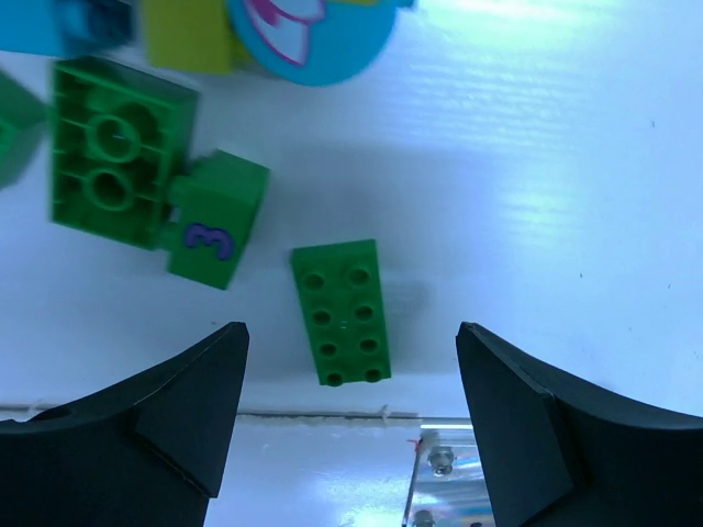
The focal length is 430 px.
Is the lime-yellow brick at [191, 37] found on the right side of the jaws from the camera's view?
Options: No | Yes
No
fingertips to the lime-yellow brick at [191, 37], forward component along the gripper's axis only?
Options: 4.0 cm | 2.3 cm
2.3 cm
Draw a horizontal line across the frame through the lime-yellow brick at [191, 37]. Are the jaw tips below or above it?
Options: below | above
below
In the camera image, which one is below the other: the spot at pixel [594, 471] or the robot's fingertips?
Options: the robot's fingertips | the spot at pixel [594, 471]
the spot at pixel [594, 471]
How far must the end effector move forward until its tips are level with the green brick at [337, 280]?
1.8 cm
